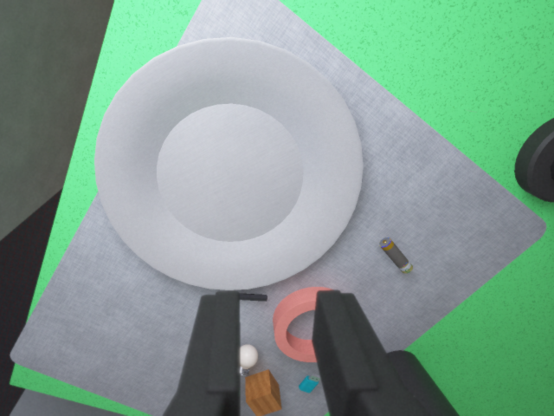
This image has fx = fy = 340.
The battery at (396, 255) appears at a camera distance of 399 mm.
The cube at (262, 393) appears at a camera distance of 455 mm.
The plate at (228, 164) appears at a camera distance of 340 mm.
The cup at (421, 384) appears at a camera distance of 436 mm.
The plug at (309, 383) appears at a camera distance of 490 mm.
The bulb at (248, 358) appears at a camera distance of 434 mm.
